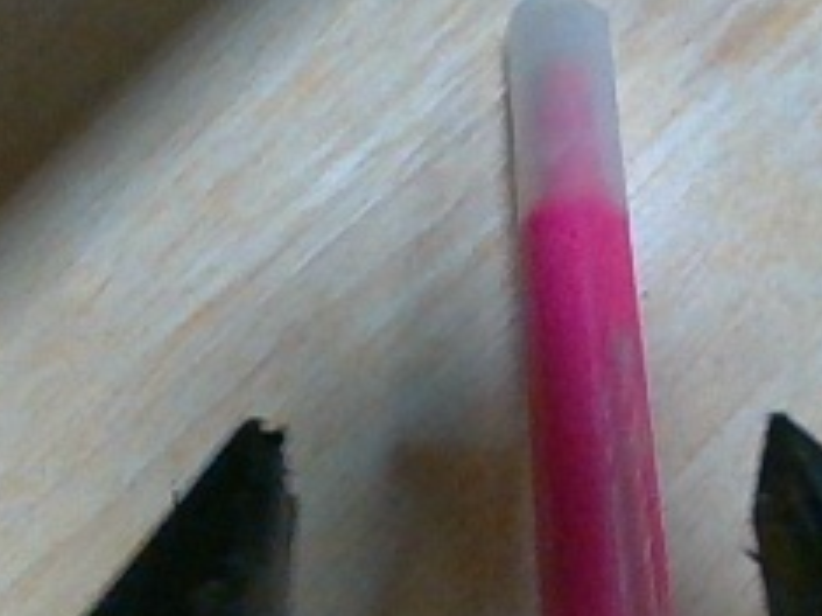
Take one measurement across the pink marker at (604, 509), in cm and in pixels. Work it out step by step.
True size ≈ 1.5 cm
Edge pixels: (537, 514), (663, 506)
Size in the image = sqrt((663 - 537)^2 + (514 - 506)^2) = 126 px
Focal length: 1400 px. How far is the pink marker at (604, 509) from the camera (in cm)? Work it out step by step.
Distance from the camera = focal length * true size / size in the image = 1400 * 1.5 / 126 = 16.7 cm
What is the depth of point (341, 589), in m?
0.194
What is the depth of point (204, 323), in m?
0.215
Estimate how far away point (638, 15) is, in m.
0.215
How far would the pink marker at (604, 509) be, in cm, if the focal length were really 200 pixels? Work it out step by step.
Distance from the camera = focal length * true size / size in the image = 200 * 1.5 / 126 = 2.4 cm
